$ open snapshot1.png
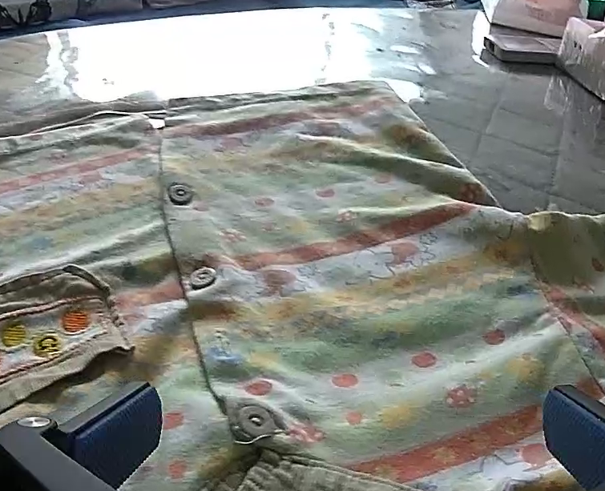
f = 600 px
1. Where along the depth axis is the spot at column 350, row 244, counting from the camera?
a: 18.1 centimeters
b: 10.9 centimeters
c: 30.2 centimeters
c
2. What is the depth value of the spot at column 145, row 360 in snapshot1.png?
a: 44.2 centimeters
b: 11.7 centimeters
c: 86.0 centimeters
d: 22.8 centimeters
d
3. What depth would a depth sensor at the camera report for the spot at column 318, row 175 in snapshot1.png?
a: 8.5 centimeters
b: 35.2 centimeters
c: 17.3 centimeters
b
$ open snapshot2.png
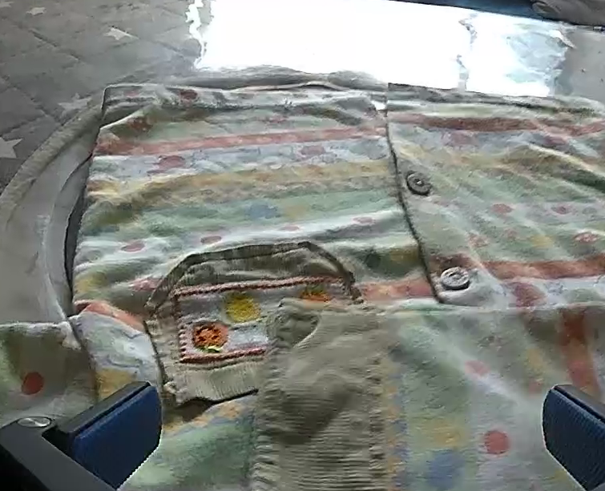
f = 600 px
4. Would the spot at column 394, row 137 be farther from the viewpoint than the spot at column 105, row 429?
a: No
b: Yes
b
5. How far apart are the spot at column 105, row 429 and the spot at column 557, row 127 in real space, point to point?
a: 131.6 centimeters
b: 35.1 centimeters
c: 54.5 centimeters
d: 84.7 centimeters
b
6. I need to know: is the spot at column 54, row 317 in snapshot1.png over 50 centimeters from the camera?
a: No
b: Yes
a
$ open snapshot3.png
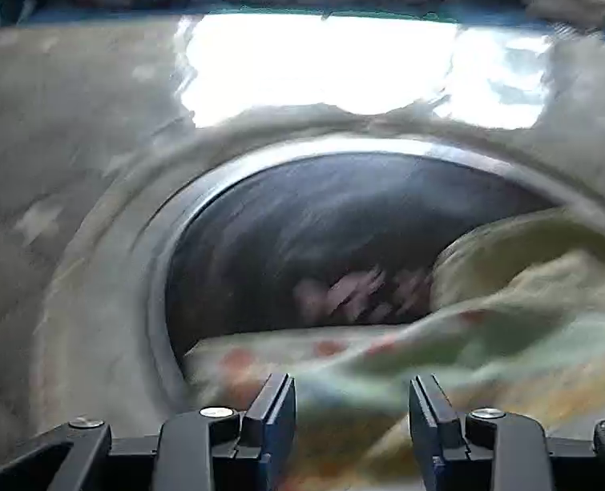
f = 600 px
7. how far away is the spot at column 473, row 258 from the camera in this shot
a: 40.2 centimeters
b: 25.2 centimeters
b
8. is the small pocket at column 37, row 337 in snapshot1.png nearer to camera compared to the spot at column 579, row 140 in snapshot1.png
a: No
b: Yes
b
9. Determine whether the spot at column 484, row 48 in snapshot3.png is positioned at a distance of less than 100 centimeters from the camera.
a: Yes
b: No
a
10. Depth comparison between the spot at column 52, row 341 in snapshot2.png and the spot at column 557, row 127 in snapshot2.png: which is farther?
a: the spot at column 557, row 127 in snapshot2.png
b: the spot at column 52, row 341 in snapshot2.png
a
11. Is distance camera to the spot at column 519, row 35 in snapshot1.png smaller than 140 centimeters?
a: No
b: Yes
b
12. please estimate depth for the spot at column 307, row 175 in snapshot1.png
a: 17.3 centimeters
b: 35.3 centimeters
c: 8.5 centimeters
b
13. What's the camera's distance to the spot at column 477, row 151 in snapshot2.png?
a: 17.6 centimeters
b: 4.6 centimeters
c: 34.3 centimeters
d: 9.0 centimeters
c
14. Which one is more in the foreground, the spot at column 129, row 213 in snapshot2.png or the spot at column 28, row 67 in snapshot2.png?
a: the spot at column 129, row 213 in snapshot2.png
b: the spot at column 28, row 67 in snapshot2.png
a
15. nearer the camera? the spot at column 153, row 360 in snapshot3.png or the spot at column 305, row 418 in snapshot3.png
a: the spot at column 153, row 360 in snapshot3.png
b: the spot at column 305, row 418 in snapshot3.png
b
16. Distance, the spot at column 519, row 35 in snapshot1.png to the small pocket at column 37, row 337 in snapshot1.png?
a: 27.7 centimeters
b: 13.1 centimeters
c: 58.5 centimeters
c
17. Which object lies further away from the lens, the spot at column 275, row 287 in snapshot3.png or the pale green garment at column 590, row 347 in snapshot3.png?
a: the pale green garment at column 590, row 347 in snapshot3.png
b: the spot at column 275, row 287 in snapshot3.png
b
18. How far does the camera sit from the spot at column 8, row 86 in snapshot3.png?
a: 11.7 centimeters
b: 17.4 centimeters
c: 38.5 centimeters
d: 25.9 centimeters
c
